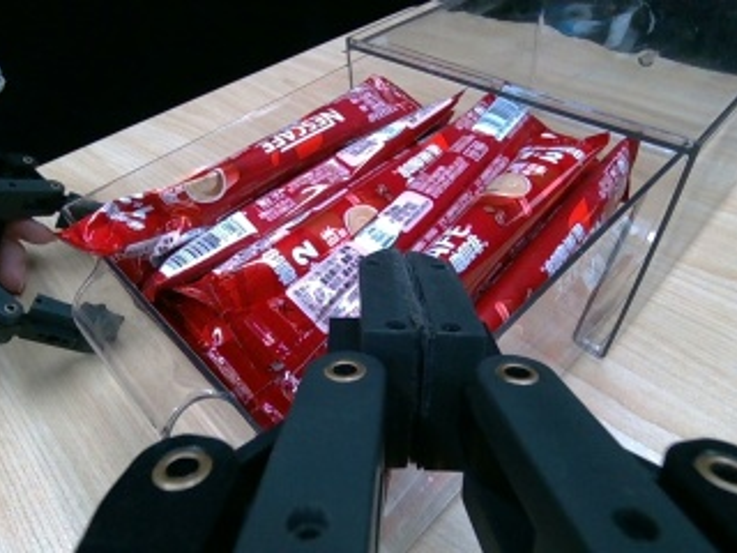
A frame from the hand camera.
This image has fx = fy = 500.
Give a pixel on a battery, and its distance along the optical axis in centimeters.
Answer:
I can't see the battery here.
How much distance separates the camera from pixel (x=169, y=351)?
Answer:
The depth is 13.1 centimetres.
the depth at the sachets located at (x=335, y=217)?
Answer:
Maybe 14.8 centimetres.
